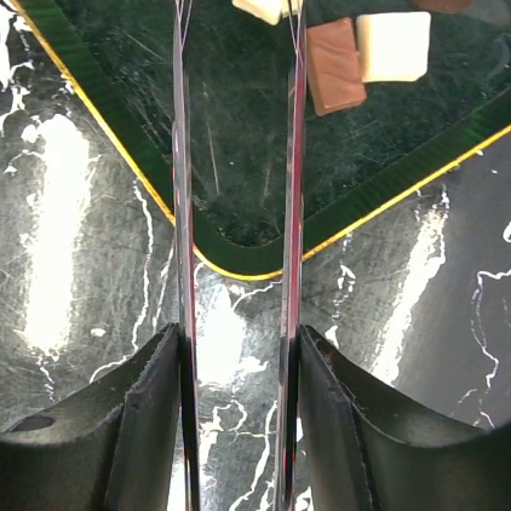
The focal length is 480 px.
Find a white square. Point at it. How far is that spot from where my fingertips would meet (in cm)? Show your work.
Where the fingertips would meet: at (237, 335), depth ≈ 14.9 cm
White square: at (392, 39), depth ≈ 19.0 cm
Ahead = object depth - fingertip depth = 19.0 - 14.9 = 4.1 cm
Right of the fingertips ≈ 6.2 cm
Down from the fingertips ≈ -11.4 cm
Total distance = √(ahead² + right² + down²) = √(4.1² + 6.2² + (-11.4)²) = 13.6 cm
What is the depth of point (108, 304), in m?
0.247
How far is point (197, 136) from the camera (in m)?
0.216
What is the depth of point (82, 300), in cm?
24.6
